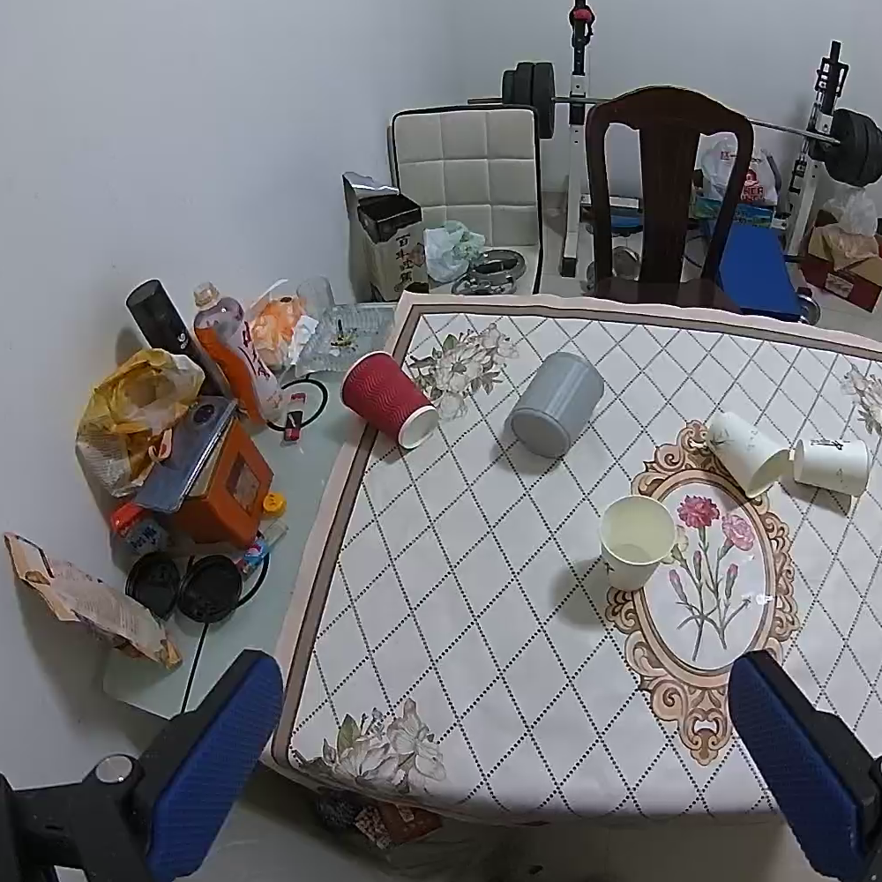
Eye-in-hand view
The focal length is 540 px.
Would a coin placed midway between the red ribbed cup at (x=389, y=398) and the grey cup at (x=556, y=415) be on the left of the grey cup at (x=556, y=415) in the photo?
Answer: Yes
From the camera's view, a person staring at the red ribbed cup at (x=389, y=398) hears 'look at the cream cup at (x=638, y=541)'. Which way do they turn, right or left?
Answer: Right
